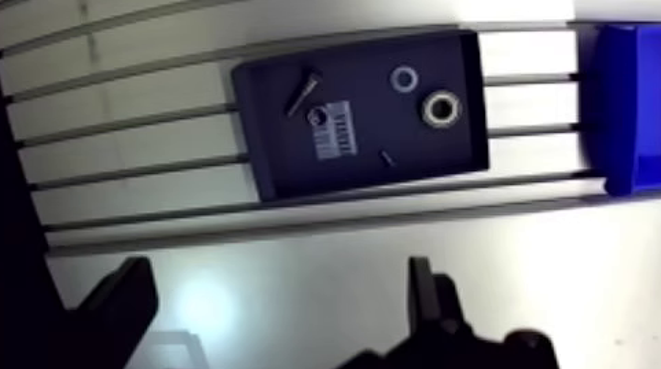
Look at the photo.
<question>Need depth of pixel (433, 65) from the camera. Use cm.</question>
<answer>44.6</answer>
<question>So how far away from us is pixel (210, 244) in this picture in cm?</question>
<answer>51.3</answer>
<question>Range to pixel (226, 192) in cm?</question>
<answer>50.6</answer>
